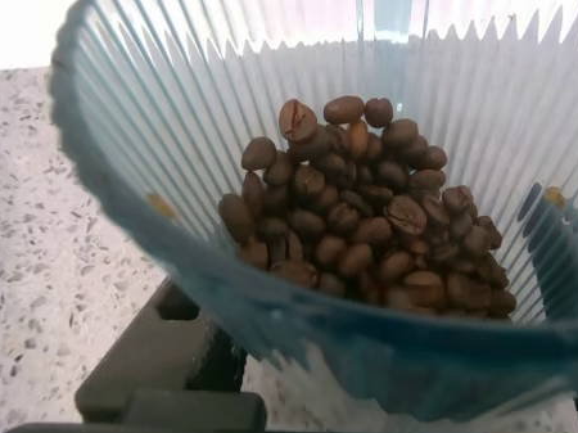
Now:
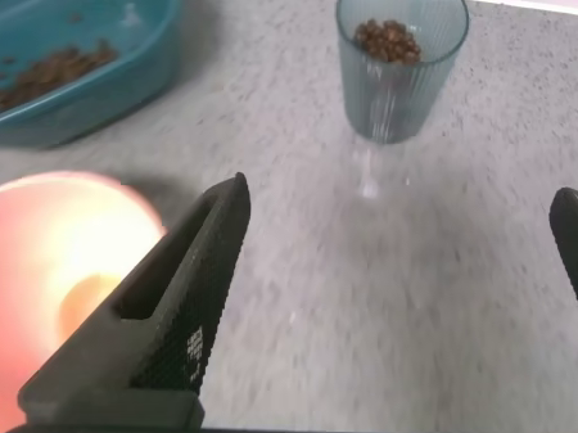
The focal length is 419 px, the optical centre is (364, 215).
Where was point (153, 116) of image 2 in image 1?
out of view
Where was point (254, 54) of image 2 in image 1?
[27, 247]
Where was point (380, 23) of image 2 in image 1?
[307, 126]
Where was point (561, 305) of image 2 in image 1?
out of view
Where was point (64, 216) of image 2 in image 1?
out of view
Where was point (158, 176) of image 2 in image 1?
out of view
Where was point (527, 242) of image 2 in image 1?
out of view
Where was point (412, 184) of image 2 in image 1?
out of view
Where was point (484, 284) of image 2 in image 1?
out of view
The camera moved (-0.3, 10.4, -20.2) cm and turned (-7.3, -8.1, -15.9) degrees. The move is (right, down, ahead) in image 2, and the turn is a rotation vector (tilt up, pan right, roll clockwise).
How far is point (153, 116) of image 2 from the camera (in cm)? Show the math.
Match in image 1: out of view, so can't triangulate
Estimated depth ≈ 34.8 cm
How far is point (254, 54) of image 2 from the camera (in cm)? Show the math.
Match in image 1: (27, 247)
Lens distortion: small
Corrected for the turn = (27, 247) rotated by (7.3, 8.1, 15.9) degrees = (122, 116)
Parallax in x = 122 - 254 = -132 px
Pixels from centre = 122 - 364 = -242 px
Depth = (focal length * move right - pixels from centre * move ahead) / parallax = (419 * (-0.3) - (-242) * (-20.2)) / (-132) = (-125.7 - 4888.4) / (-132) = -5014.1 / (-132) = 38.0 cm
